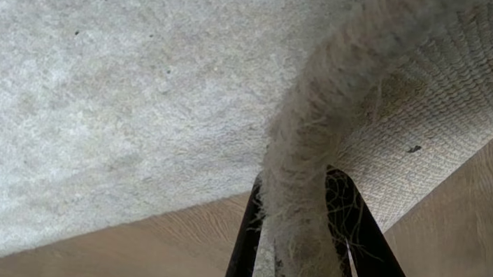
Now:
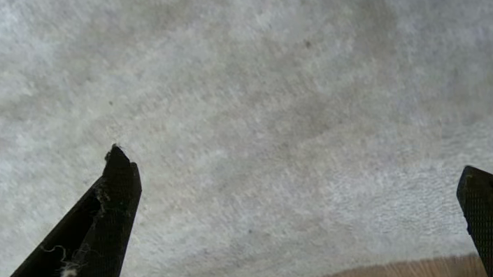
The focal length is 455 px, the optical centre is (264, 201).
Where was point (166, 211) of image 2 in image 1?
[200, 75]
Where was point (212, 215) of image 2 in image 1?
[265, 80]
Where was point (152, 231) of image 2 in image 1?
[178, 103]
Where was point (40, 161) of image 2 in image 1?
out of view
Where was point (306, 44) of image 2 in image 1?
out of view
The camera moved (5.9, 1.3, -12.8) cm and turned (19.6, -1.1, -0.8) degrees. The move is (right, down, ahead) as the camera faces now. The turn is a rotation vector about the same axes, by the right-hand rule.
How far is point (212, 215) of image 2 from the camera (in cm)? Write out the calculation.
Same point in image 1: (265, 80)
Lens distortion: small
With the camera's turn undone = (265, 80) rotated by (-19.6, 1.1, 0.8) degrees = (274, 239)
Parallax in x = 274 - 212 = 62 px
Pixels from centre = 274 - 264 = 10 px
Depth = (focal length * move right - pixels from centre * move ahead) / parallax = (455 * 5.9 - 10 * (-12.8)) / 62 = (2684.5 - (-128)) / 62 = 2812.5 / 62 = 45.4 cm
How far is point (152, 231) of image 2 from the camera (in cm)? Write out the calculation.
Same point in image 1: (178, 103)
Lens distortion: small
With the camera's turn undone = (178, 103) rotated by (-19.6, 1.1, 0.8) degrees = (189, 259)
Parallax in x = 189 - 152 = 37 px
Pixels from centre = 189 - 264 = -75 px
Depth = (focal length * move right - pixels from centre * move ahead) / parallax = (455 * 5.9 - (-75) * (-12.8)) / 37 = (2684.5 - 960) / 37 = 1724.5 / 37 = 46.6 cm
